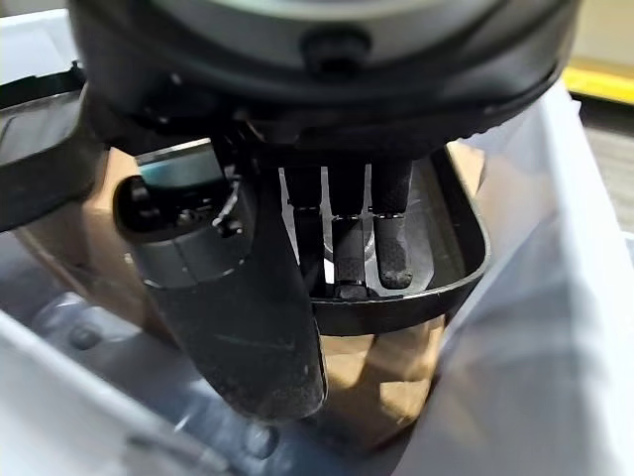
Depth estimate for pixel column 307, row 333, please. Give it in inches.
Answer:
3.3 inches.
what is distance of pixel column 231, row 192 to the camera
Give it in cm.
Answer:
6.0 centimeters.
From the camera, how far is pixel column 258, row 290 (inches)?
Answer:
2.7 inches.
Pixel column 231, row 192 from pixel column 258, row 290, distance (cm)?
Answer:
2.3 centimeters.
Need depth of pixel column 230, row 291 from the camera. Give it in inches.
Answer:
2.6 inches.
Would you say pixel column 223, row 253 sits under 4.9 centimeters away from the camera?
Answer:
No.
